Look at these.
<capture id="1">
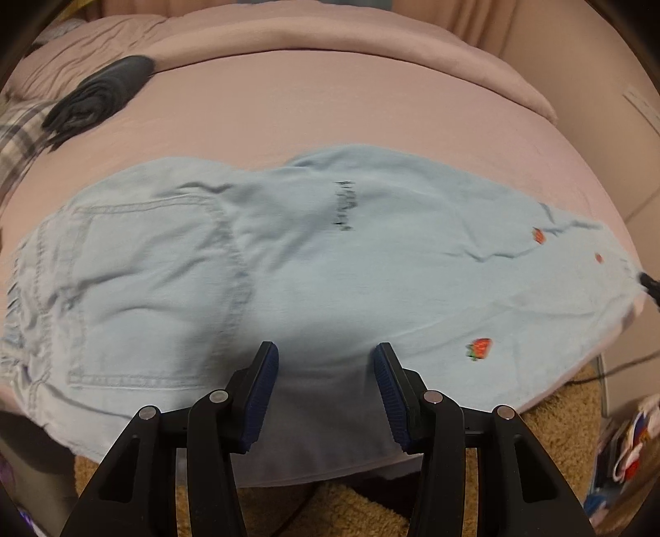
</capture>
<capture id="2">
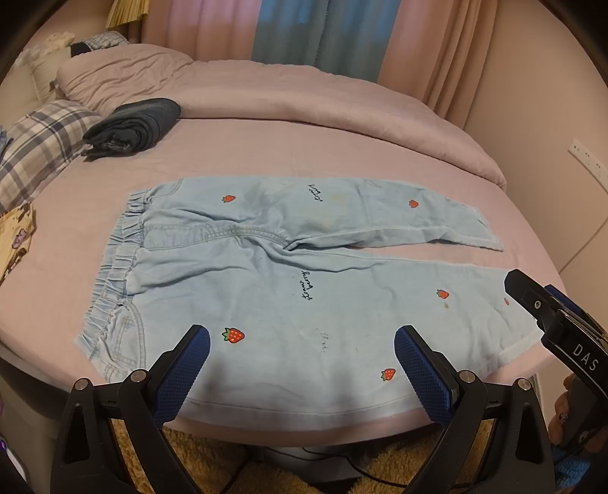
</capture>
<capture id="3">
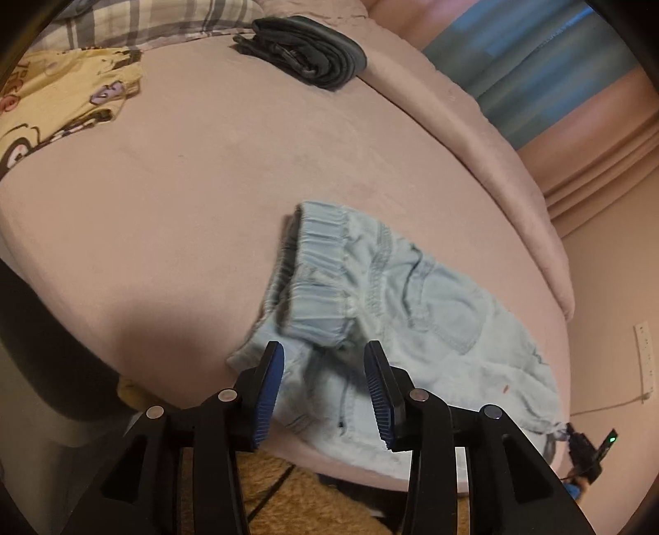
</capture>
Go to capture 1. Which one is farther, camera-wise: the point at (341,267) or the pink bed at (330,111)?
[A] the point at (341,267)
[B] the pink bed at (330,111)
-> B
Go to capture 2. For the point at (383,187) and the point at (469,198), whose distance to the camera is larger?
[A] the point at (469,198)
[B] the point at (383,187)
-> A
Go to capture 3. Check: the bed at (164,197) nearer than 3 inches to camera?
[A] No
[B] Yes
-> A
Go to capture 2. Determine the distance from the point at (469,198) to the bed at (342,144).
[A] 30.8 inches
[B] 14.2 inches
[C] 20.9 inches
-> B
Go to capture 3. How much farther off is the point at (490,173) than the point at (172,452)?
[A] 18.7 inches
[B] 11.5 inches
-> A
